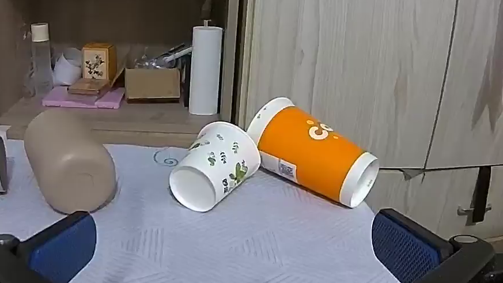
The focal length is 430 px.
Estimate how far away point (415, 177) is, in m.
0.827
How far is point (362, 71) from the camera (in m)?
0.728
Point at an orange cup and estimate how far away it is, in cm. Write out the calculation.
Location: (299, 148)
Endpoints: (253, 118), (367, 194)
Apparent size = √((367 − 253)² + (194 − 118)²) = 137 px
Real size ≈ 14.7 cm
Distance from the camera = focal length × real size / apparent size = 430 × 14.7 / 137 = 46.1 cm
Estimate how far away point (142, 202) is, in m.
0.408
